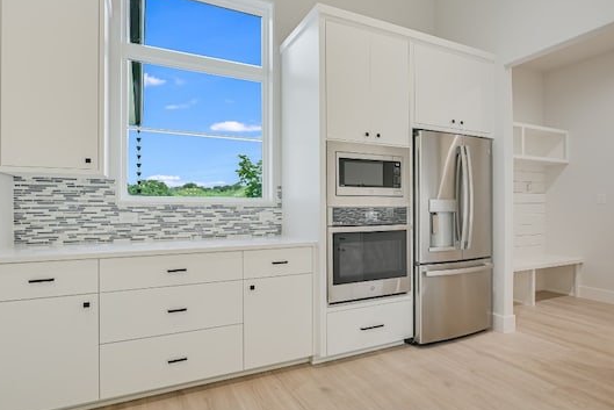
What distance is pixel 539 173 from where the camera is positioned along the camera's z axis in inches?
186

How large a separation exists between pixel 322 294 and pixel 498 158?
2000 mm

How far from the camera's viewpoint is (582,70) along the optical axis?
4.42 m

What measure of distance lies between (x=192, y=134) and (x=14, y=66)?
3.78 feet

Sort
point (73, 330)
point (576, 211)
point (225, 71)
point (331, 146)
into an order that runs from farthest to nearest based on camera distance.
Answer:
point (576, 211), point (225, 71), point (331, 146), point (73, 330)

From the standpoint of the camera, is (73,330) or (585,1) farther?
(585,1)

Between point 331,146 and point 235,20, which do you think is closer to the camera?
point 331,146

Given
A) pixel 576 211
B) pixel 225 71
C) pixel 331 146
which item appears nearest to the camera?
pixel 331 146

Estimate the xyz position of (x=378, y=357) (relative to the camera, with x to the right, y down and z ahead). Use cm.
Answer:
(52, 110, 262)

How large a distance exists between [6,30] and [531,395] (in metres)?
3.55

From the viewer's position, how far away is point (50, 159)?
78.1 inches

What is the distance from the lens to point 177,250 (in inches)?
80.6

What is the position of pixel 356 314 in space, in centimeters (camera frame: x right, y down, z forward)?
(35, 78, 257)

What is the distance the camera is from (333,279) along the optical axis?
2.47 metres

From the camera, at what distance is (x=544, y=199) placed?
4.75 m

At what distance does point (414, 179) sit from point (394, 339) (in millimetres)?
1229

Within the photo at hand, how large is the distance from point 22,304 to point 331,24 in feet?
8.01

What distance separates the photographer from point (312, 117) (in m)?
2.50

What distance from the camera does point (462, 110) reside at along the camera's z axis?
119 inches

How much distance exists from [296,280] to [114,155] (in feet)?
5.05

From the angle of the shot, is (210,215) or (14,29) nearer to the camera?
(14,29)

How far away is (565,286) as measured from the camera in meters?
4.53

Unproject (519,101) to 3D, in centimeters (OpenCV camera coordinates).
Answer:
(270, -132, 460)
